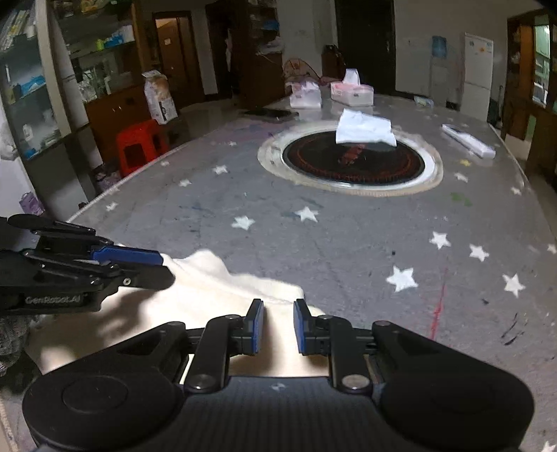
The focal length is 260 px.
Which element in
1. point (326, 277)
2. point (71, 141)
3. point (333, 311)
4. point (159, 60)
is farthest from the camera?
point (159, 60)

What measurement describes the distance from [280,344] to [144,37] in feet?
8.96

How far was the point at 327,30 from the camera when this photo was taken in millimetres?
3522

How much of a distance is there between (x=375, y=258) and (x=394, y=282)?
3.1 cm

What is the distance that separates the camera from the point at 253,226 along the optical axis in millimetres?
274

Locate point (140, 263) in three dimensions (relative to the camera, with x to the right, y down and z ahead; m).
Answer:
(-0.102, 0.026, 0.173)

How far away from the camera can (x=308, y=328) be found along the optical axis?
95 millimetres

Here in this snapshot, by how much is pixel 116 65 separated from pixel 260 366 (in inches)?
102.38

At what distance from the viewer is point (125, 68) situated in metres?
1.80

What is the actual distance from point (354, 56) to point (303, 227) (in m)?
4.83

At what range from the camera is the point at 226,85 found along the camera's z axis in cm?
416.8

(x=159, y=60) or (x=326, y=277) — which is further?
(x=159, y=60)

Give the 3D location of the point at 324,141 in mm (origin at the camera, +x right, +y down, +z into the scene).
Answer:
(85, -160, 469)

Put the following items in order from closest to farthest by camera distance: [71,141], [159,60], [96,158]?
[71,141]
[96,158]
[159,60]

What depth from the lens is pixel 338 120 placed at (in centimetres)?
56.4

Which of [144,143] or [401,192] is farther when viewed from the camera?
[144,143]

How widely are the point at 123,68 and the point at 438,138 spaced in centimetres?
253.3

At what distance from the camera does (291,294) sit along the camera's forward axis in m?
0.18

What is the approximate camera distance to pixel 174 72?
391.8 cm

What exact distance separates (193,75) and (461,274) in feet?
17.14

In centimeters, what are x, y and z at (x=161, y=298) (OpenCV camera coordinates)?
(-8.7, 5.3, 17.7)

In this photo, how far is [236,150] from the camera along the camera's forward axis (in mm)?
460

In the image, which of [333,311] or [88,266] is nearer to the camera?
[88,266]
